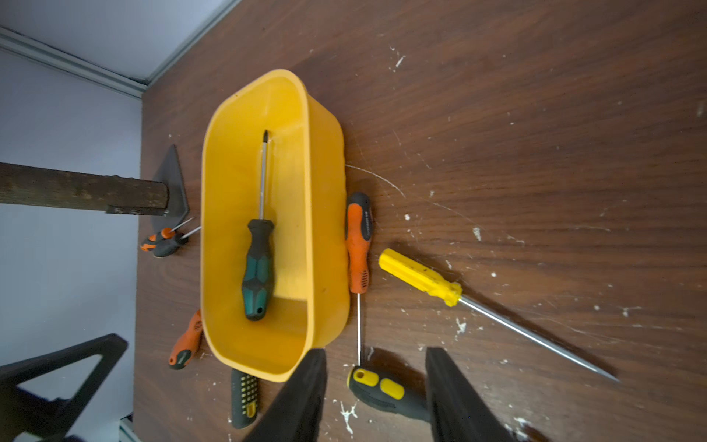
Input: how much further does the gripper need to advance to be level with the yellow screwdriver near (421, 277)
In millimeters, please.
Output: About 93 mm
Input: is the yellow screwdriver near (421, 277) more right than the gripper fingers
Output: Yes
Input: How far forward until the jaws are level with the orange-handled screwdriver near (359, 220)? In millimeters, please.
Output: About 134 mm
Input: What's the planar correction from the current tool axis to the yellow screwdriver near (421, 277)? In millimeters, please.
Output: Right 42 mm, down 34 mm
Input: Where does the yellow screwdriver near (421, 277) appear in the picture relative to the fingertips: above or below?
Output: Above
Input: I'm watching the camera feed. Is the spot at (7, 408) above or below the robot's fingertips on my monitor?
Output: Below
